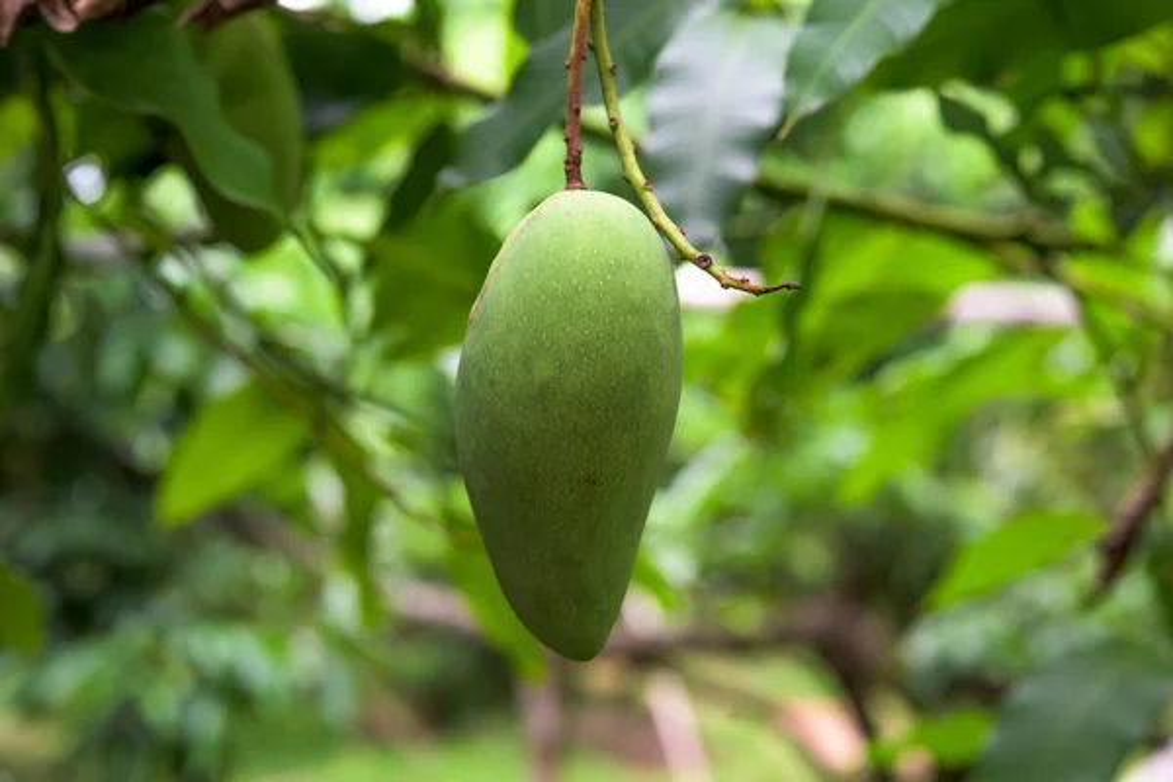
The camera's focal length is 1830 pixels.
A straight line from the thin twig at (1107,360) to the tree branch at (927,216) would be 11cm long.
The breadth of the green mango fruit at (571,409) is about 6cm.
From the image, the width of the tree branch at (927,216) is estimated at 1cm.
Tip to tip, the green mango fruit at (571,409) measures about 13cm.
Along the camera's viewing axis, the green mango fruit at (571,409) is 52cm out.
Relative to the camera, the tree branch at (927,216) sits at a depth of 90cm.
